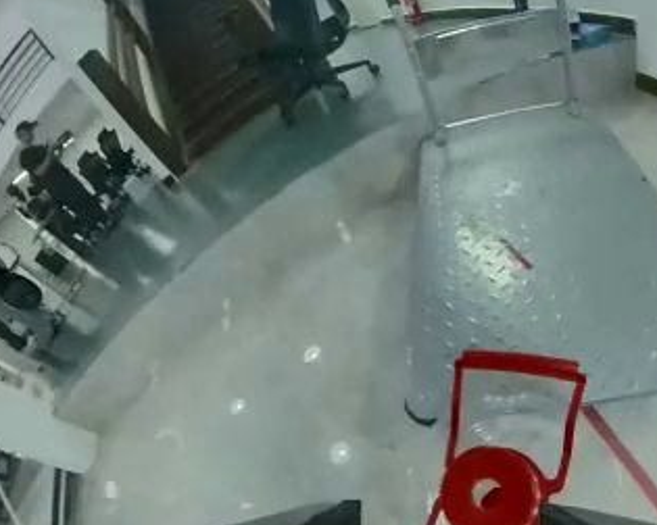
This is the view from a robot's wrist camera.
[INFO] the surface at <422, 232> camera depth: 80.8 cm
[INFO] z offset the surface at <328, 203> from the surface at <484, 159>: 40.2 cm
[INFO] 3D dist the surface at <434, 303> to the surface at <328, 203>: 75.8 cm
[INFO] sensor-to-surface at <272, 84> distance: 270.8 cm
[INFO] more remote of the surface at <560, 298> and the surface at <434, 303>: the surface at <434, 303>
